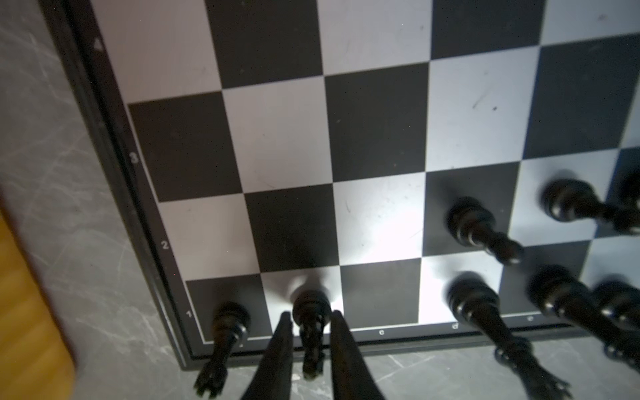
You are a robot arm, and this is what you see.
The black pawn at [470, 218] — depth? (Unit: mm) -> 85 millimetres
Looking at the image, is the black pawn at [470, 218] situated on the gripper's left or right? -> right
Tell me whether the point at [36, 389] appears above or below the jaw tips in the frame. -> below
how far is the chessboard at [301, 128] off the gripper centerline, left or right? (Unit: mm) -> 3 millimetres to the left
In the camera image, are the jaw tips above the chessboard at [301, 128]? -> no
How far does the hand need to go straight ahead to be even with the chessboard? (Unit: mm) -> 22 millimetres
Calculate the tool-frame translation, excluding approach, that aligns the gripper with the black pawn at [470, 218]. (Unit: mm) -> 61 millimetres to the right, then 42 millimetres up
